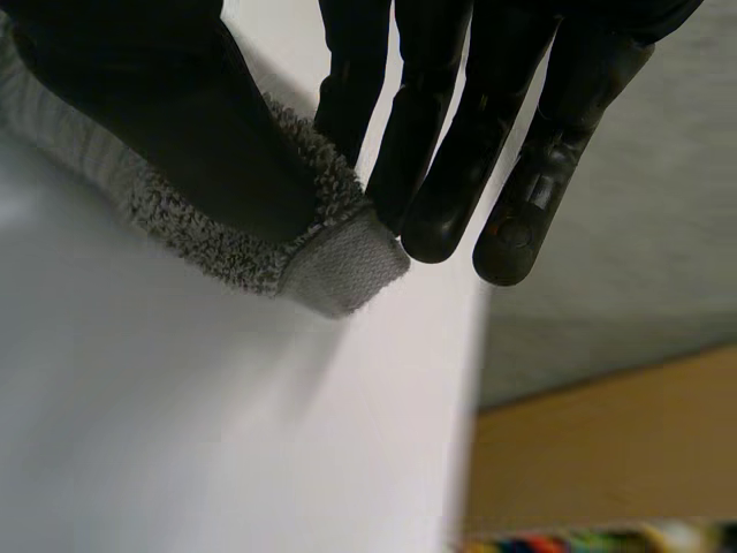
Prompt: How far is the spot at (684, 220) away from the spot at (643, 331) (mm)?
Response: 244 millimetres

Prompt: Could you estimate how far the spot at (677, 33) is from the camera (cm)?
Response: 55.6 centimetres

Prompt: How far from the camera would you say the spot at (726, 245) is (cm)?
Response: 69.7 centimetres

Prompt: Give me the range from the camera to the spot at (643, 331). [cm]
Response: 84.3 centimetres

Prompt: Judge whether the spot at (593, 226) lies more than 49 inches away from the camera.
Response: No

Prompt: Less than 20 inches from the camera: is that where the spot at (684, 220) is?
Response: No

